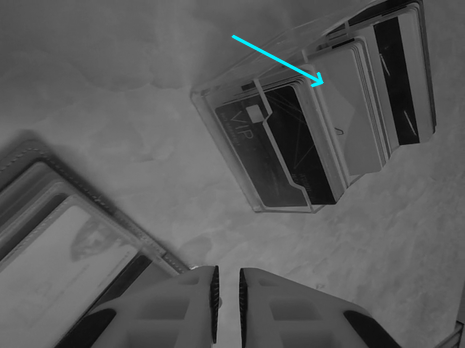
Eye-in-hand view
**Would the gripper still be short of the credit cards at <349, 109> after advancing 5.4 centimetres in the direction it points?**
Yes.

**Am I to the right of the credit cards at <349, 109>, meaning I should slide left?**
No.

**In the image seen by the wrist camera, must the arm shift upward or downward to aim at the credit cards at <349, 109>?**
Up.

